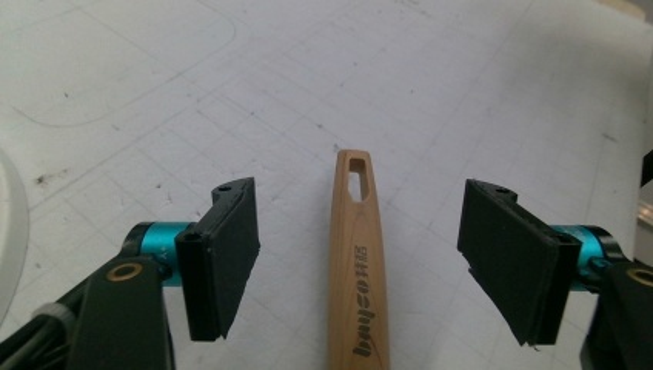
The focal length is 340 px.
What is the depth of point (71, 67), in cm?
19.9
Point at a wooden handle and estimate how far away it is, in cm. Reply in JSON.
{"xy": [359, 350], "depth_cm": 11.4}
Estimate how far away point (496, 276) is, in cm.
8.5
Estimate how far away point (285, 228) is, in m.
0.160
